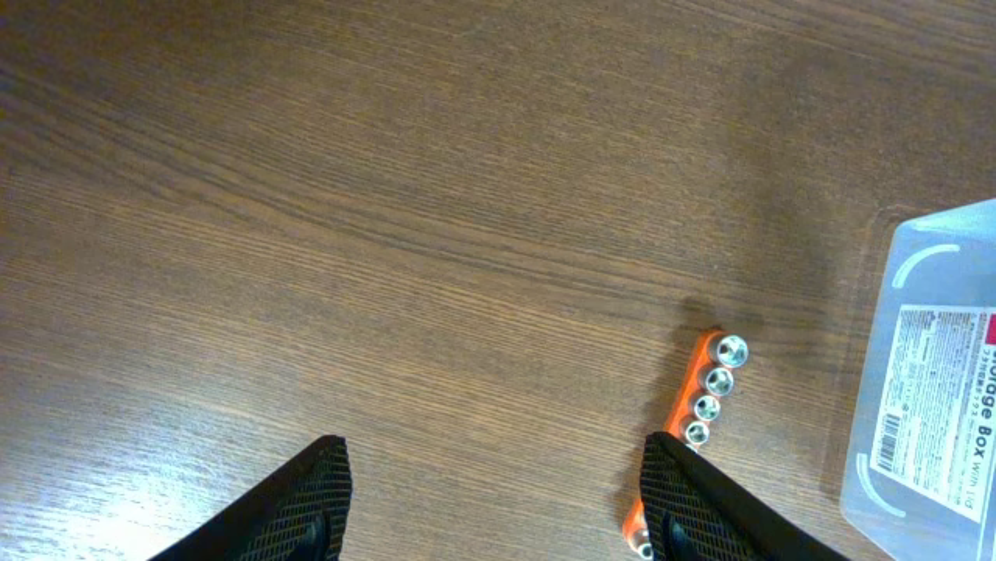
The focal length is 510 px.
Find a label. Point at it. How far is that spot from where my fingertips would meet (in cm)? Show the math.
Where the fingertips would meet: at (494, 461), depth ≈ 9.5 cm
Label: at (936, 427), depth ≈ 19.7 cm
Forward = object depth - fingertip depth = 19.7 - 9.5 = 10.2 cm
Right of the fingertips ≈ 17.3 cm
Down from the fingertips ≈ 2.4 cm
Total distance = sqrt(forward^2 + right^2 + down^2) = sqrt(10.2^2 + 17.3^2 + 2.4^2) = 20.2 cm
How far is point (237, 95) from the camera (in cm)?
27.2
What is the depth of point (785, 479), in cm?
26.7
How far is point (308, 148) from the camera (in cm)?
27.1
